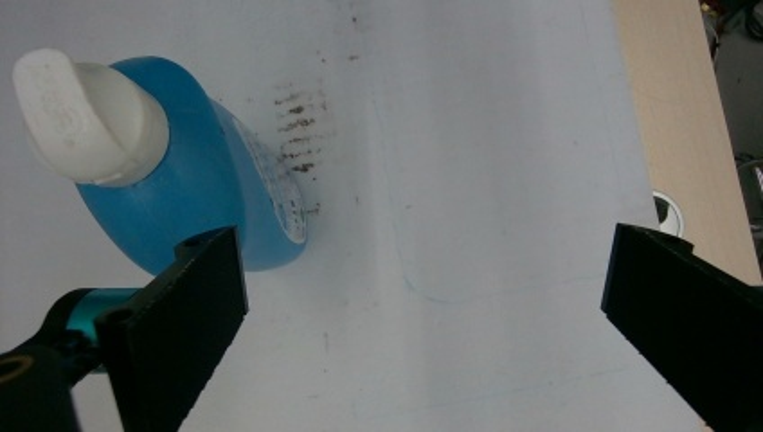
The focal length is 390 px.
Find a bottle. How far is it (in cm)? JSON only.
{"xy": [175, 175], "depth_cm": 13.0}
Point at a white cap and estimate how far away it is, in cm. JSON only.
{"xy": [96, 121], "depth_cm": 10.3}
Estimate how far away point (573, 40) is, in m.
0.314
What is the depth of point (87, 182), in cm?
11.4
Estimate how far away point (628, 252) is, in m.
0.089
